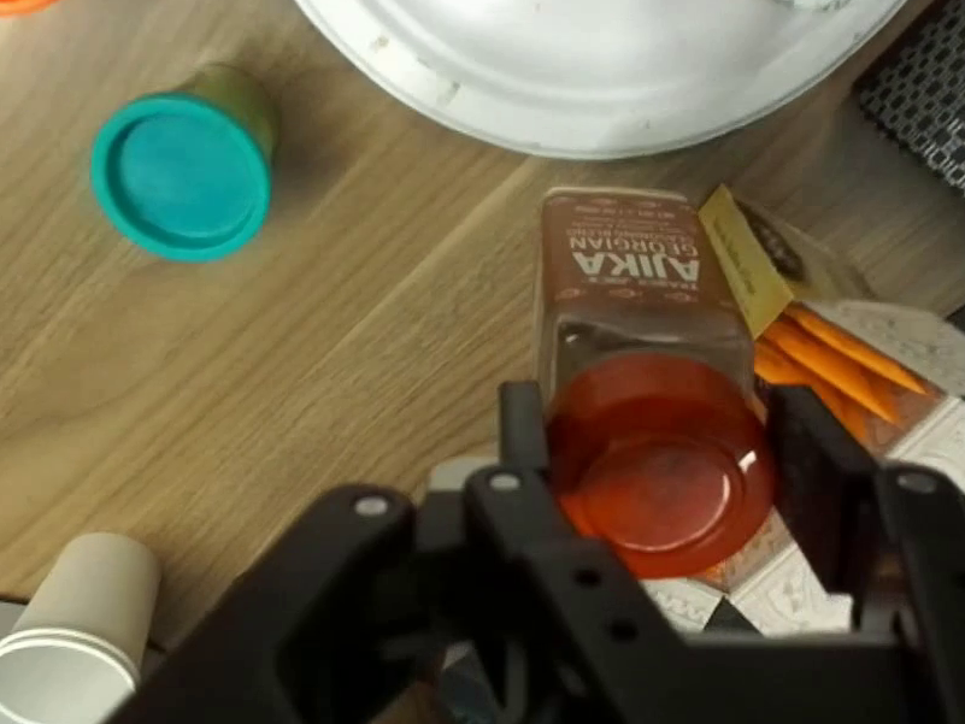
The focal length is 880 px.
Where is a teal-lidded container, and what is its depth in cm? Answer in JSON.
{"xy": [186, 141], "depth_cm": 25.3}
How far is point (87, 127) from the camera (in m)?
0.303
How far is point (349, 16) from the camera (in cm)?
26.7
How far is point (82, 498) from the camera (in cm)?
39.6
